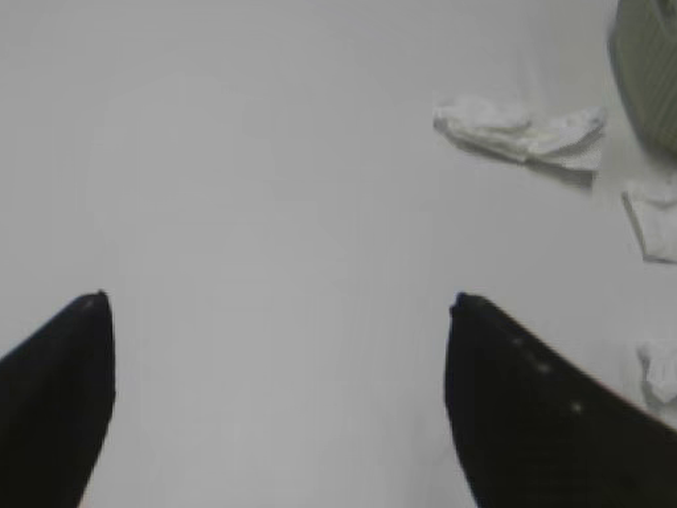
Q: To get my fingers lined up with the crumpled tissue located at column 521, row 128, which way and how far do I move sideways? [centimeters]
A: right 15.9
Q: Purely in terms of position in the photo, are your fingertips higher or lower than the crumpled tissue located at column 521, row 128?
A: lower
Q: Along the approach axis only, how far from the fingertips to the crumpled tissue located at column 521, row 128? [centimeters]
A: 30.2
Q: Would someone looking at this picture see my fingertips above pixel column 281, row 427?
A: yes
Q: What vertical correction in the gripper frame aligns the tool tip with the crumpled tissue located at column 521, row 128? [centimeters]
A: down 4.8
